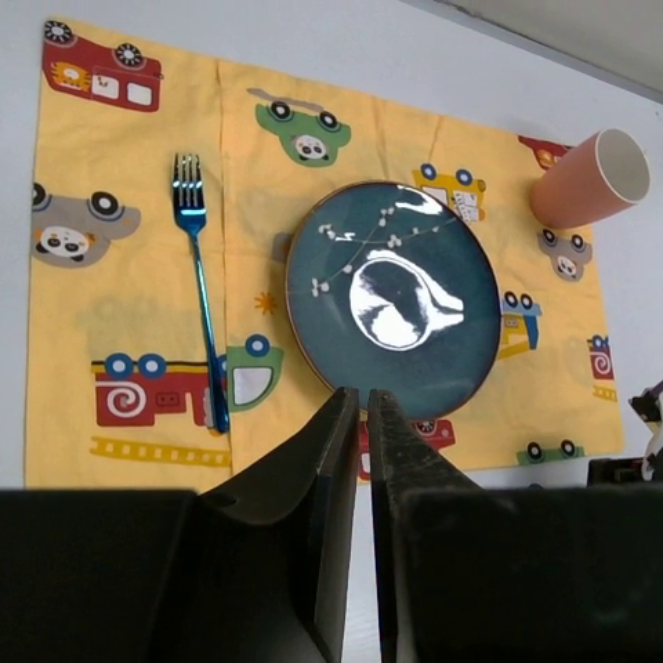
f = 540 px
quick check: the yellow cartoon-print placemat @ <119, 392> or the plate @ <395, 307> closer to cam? yellow cartoon-print placemat
